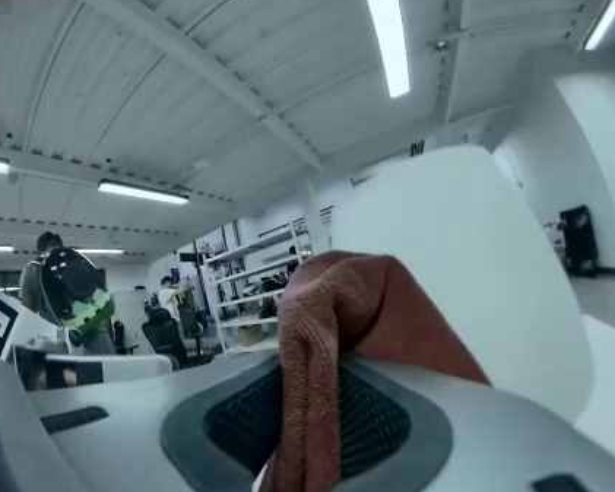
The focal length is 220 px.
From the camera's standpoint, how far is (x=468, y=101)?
2.39m

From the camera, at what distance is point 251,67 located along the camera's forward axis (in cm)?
157.9

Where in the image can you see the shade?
(468, 256)

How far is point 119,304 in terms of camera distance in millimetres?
4447

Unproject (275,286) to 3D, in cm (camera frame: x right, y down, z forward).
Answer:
(-52.0, 66.2, 351.4)

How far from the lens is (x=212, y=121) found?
82.26 inches

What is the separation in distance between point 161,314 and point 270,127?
2.57m

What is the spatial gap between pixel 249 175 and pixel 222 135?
43.29 inches

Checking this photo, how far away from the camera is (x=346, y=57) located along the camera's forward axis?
1662 mm

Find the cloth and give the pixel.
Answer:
(330, 355)

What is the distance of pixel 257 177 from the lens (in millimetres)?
3555

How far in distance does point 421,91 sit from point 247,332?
4.45 meters

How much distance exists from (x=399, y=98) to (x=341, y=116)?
78.1cm

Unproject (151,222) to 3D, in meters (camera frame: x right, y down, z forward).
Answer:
(-3.115, -0.459, 3.863)

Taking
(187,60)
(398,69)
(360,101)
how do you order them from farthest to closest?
(360,101)
(398,69)
(187,60)

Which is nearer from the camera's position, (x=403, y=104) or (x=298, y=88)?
(x=298, y=88)

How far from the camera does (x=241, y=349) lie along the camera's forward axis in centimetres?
357.5

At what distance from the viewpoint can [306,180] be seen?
11.777 feet

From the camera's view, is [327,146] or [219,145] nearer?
[219,145]
